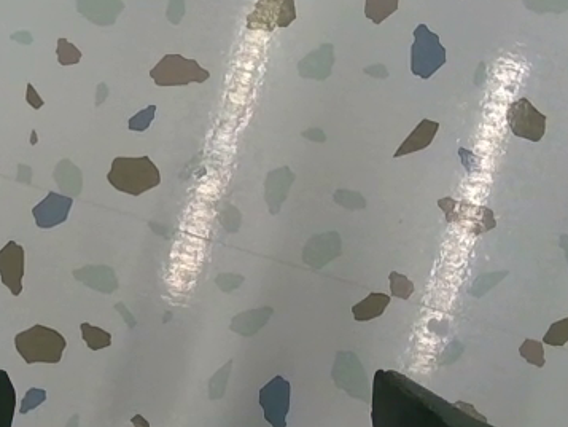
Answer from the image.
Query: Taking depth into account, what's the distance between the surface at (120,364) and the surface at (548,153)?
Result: Approx. 169 millimetres.
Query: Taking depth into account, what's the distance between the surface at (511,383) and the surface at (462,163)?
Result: Approx. 79 millimetres.
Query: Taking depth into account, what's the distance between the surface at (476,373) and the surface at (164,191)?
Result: Approx. 128 millimetres.
